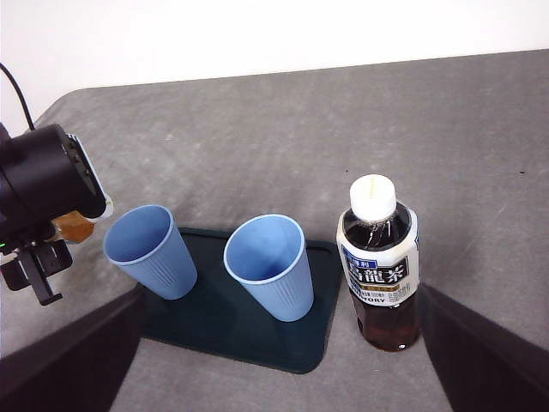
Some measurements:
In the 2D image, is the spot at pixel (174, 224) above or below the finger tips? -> Above.
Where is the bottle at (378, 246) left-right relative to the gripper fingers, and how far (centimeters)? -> 6.8 cm right.
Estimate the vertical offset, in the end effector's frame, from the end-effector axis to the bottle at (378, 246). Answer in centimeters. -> 5.4 cm down.
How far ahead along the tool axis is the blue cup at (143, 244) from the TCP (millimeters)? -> 321 mm.
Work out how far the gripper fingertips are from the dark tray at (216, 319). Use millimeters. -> 356 mm.
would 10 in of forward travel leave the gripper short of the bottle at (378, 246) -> No.
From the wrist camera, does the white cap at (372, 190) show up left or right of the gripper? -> Right.
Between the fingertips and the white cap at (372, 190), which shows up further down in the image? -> The fingertips.
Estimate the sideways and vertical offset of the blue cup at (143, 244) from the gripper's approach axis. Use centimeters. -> 16.8 cm left, 14.5 cm down.
